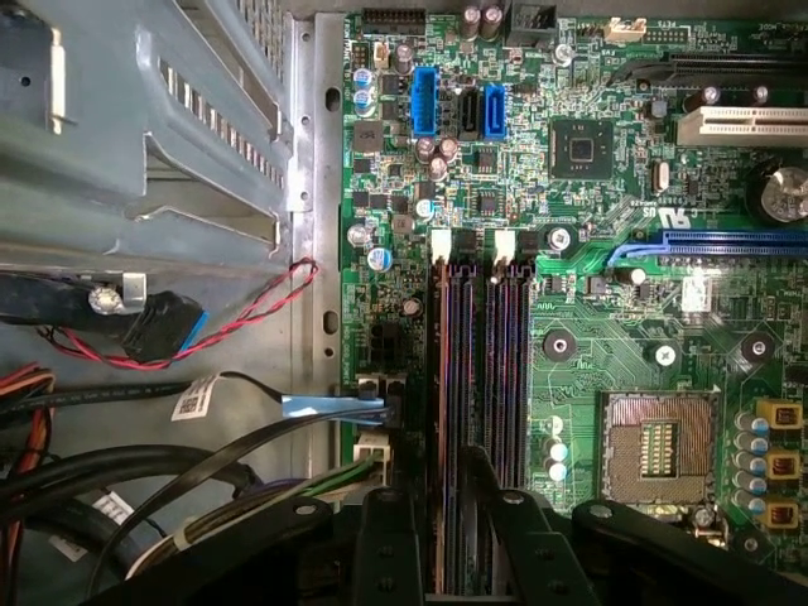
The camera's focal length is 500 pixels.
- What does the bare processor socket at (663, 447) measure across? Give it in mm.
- About 42 millimetres across.
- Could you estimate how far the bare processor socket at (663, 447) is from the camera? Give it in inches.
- I'd estimate 7.4 inches.
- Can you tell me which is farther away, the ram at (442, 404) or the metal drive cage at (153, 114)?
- The ram, it's more distant.
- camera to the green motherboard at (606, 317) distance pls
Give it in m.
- 0.185 metres, roughly.
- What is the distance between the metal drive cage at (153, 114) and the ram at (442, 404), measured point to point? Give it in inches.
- Somewhere around 4.9 inches.
